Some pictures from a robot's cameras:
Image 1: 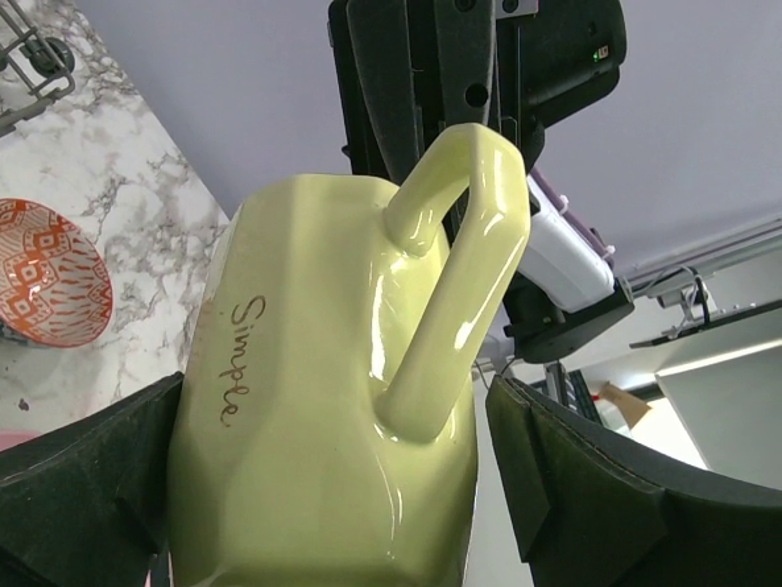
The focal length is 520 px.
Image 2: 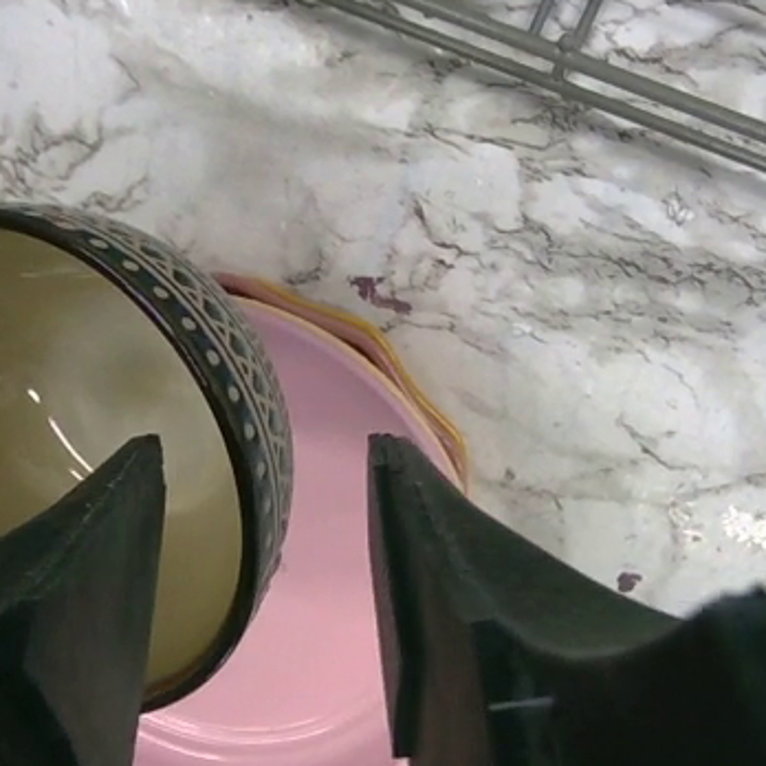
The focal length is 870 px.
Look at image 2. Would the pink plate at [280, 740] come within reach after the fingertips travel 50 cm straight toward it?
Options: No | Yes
Yes
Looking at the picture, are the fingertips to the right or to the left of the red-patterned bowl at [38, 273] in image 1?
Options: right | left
right
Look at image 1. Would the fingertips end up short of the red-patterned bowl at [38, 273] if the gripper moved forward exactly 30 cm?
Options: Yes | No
No
